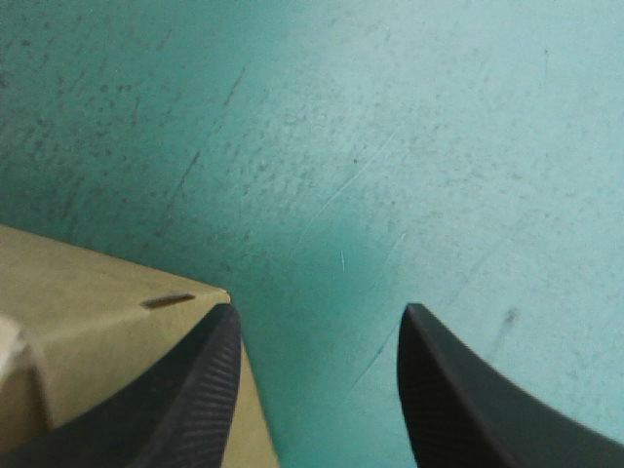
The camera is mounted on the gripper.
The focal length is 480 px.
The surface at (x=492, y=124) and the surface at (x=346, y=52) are 8.9cm apart.
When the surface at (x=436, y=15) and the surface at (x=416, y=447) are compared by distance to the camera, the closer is the surface at (x=416, y=447).
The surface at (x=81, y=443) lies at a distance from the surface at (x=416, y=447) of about 7.0cm.
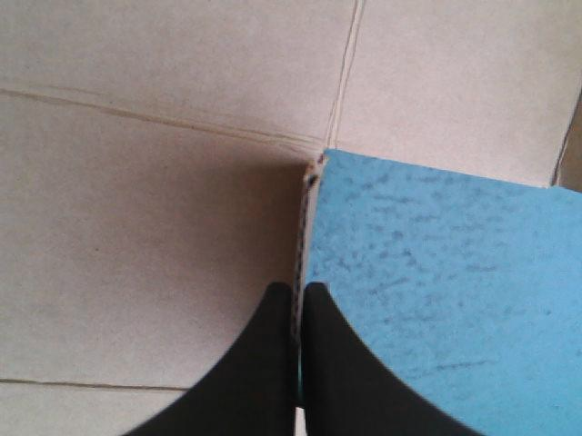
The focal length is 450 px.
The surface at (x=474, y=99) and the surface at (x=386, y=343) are 11.0cm apart.
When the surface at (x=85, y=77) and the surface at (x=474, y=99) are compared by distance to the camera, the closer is the surface at (x=85, y=77).
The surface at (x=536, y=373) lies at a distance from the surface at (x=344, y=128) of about 16.2cm.
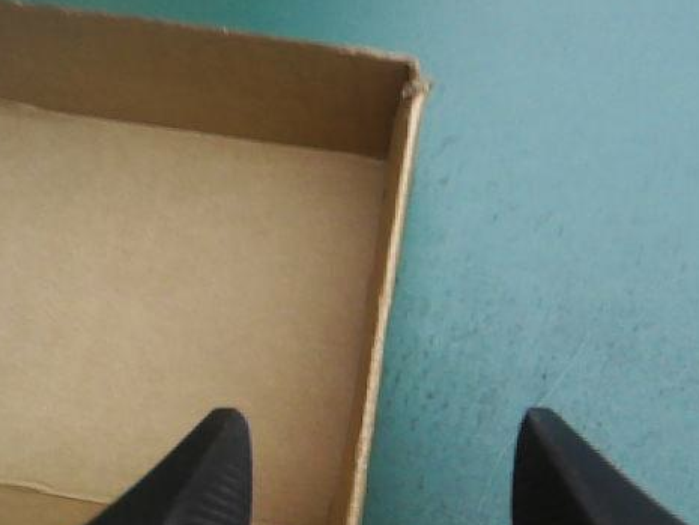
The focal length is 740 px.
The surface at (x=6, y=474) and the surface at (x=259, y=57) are 21.2cm apart.
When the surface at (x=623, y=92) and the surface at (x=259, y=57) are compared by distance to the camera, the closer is the surface at (x=259, y=57).
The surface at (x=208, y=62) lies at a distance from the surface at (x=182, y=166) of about 8.3cm.
